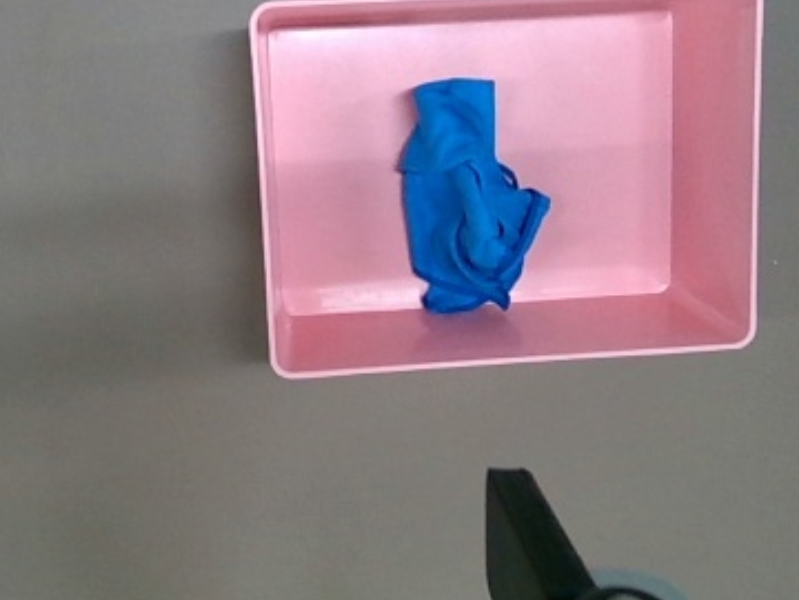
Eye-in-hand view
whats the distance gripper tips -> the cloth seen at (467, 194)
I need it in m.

About 0.429 m.

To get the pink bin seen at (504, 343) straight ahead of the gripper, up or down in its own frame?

Down.

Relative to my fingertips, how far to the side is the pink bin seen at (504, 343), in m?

0.160 m to the right.

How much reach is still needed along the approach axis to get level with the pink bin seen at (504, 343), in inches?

About 15.9 in.

